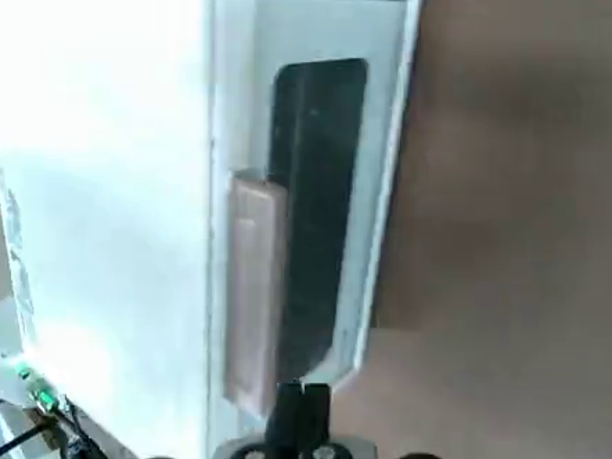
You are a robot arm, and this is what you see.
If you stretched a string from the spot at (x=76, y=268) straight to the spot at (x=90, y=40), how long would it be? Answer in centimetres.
13.3 cm
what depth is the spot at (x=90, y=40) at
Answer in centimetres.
24.5 cm
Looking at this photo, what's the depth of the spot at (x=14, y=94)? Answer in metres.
0.303 m
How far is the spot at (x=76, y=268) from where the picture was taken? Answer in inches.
12.4 in
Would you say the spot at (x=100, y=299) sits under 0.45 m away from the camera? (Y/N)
Y
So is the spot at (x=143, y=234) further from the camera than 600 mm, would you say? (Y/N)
N
